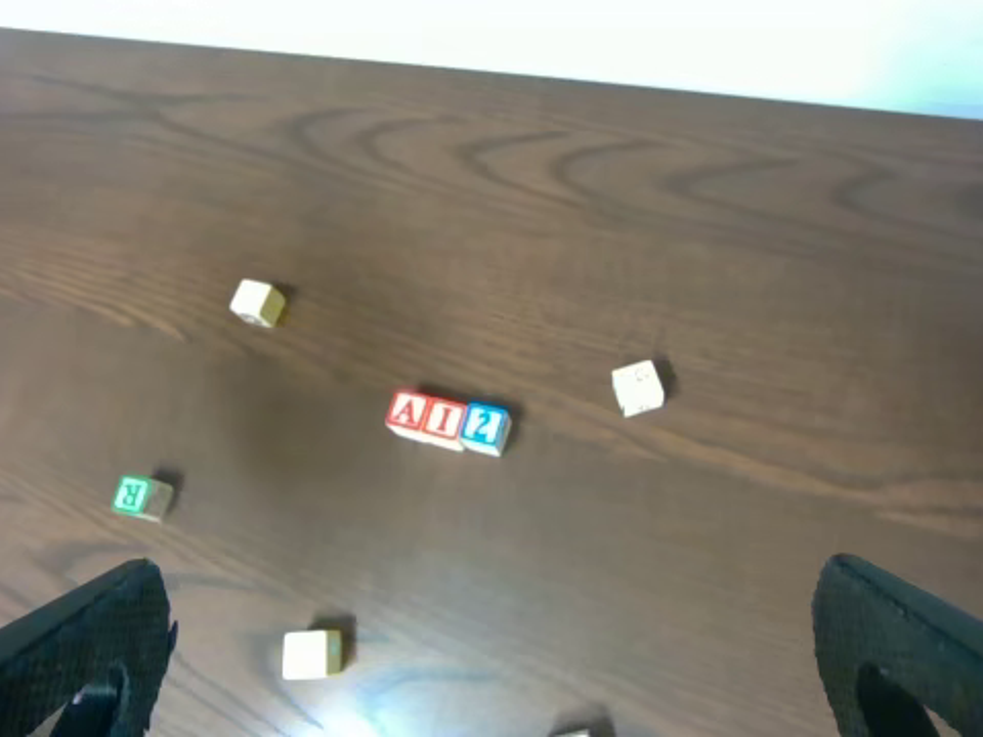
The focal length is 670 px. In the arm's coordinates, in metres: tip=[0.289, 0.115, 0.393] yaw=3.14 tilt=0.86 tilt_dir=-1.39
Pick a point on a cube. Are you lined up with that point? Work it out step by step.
Cube: at (639, 392)
Spot straight below the gripper: (604, 648)
Gap right in the image: about 0.039 m
Gap up in the image: about 0.174 m
Image right, in the arm's axes = (cos(yaw), sin(yaw)) = (cos(3.14), sin(3.14)) = (-1.000, 0.002)
Image up, in the arm's axes = (-sin(yaw), cos(yaw)) = (-0.002, -1.000)
Move = gap right * image right + gap up * image up = 0.039 * (-1.000, 0.002) + 0.174 * (-0.002, -1.000) = (-0.039, -0.174) m
Target = tip + move = (0.289, 0.115) + (-0.039, -0.174) = (0.250, -0.059) m
Length of the move = sqrt((-0.039)^2 + (-0.174)^2) = 0.178 m
Lined up (within 0.02 m)? 0.178 >= 0.02, so no
